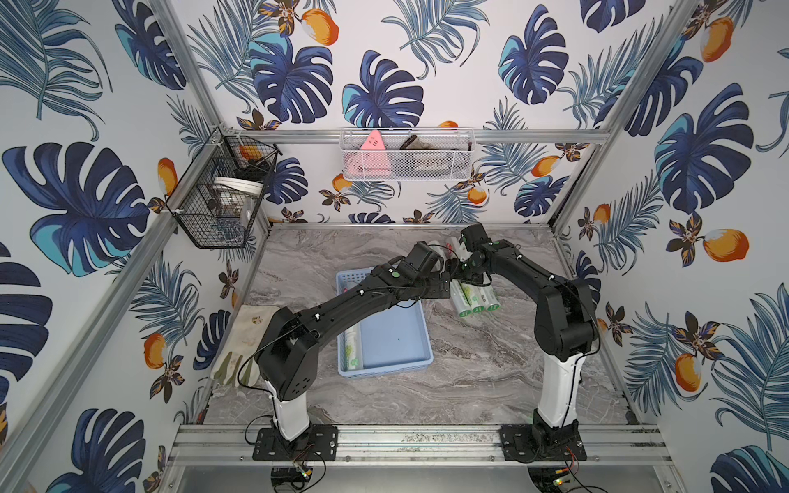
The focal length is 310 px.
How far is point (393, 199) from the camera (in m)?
1.191
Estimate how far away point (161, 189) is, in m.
0.721
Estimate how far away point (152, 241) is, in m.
0.652
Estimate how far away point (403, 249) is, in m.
1.163
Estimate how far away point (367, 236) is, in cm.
120.5
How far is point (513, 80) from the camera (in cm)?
85.0
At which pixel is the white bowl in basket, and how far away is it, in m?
(238, 187), 0.802 m
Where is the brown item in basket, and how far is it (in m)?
(413, 143), 0.923 m
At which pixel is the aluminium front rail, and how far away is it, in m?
(360, 444), 0.771 m
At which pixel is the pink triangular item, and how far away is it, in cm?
(370, 162), 88.7 cm
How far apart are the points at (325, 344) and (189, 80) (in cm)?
81.1
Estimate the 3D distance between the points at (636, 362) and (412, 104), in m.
0.972
